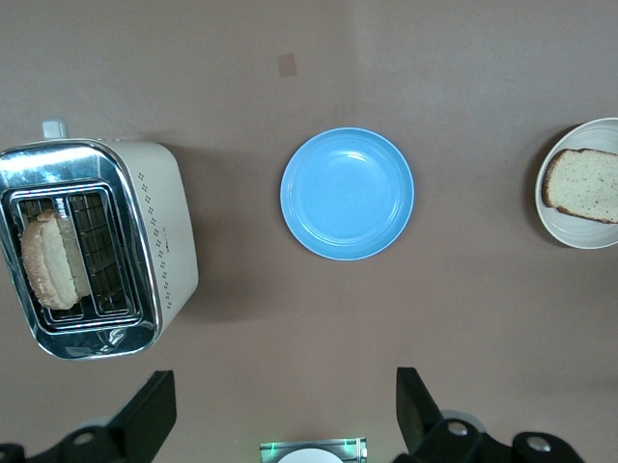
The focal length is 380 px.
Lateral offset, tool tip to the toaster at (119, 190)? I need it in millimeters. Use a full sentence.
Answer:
Measured sideways from the fingers, the position of the toaster at (119, 190) is 192 mm to the left.
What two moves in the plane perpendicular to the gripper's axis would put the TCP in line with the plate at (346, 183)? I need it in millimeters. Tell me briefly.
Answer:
Move 61 mm to the right and 105 mm up.
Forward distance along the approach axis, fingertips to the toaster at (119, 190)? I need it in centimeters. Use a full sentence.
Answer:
The remaining forward travel before the fingers are even with the toaster at (119, 190) is 23.3 cm.
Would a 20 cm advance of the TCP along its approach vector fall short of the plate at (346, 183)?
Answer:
yes
